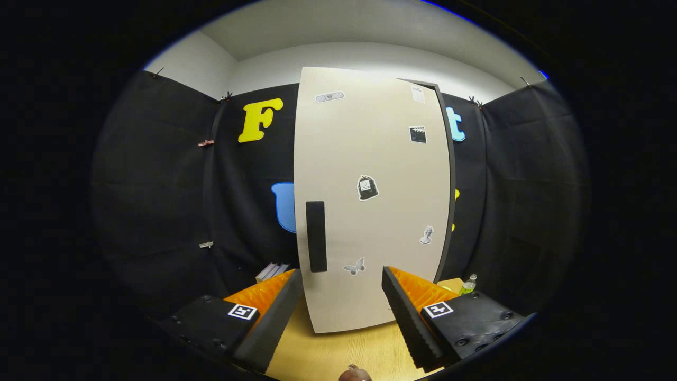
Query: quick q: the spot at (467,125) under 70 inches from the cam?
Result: yep
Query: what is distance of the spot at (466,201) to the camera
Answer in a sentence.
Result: The spot at (466,201) sits 896 millimetres from the camera.
